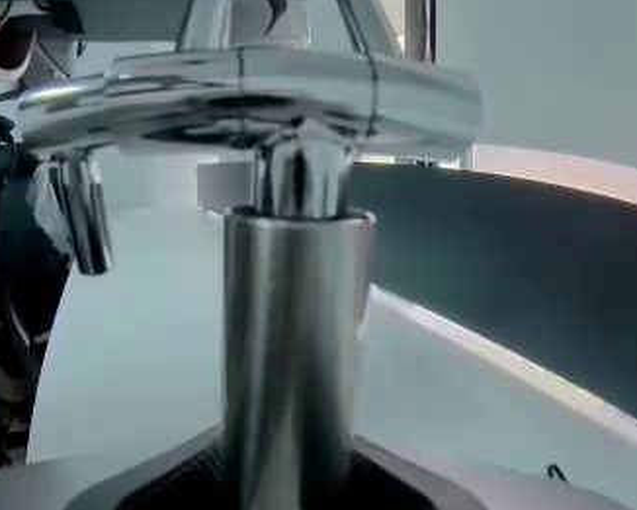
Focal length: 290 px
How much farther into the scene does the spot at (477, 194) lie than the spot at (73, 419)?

206mm

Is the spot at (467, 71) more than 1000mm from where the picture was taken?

no

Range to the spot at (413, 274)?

529mm

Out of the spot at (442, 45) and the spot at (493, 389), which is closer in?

the spot at (493, 389)

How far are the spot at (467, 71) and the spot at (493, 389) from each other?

691mm

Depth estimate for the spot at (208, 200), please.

1442mm

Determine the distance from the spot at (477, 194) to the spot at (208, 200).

1312mm

